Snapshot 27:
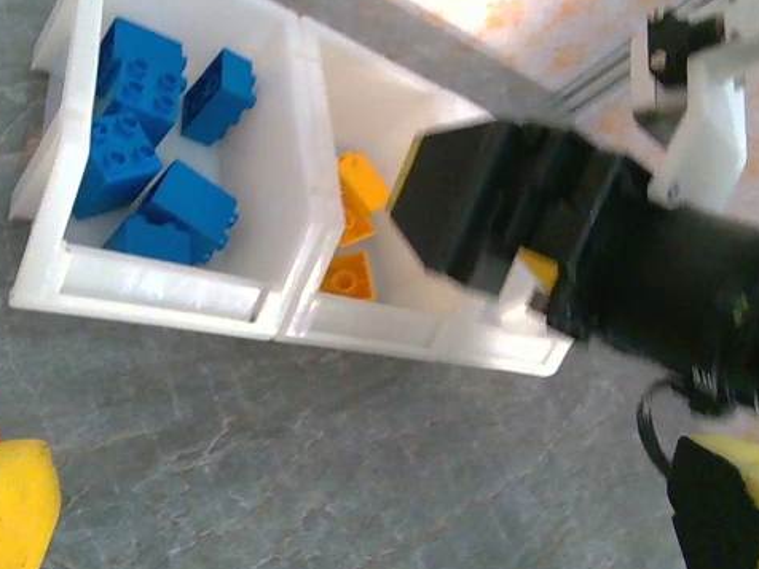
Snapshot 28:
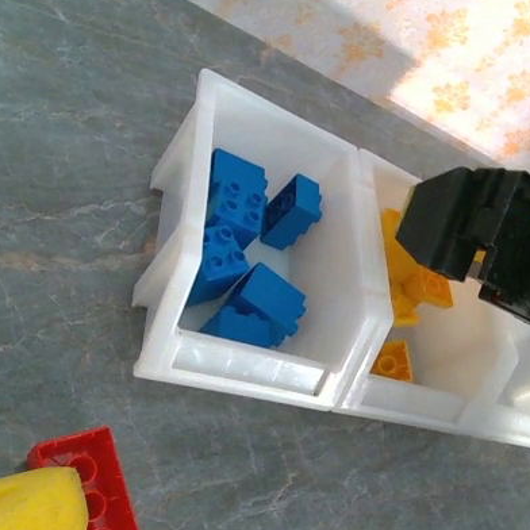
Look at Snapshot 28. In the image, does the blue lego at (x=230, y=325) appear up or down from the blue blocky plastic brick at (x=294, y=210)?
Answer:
down
